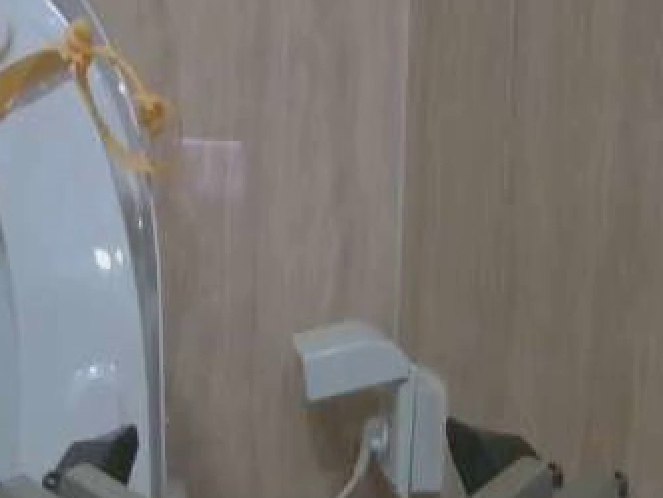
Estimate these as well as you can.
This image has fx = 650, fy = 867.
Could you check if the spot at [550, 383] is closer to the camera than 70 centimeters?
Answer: yes
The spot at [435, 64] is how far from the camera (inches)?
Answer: 29 inches
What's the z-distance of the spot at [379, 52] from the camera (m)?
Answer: 0.81 meters
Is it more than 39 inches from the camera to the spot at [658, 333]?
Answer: no
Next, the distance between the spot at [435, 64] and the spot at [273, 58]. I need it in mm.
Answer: 193 millimeters
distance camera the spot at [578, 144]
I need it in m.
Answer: 0.48 meters
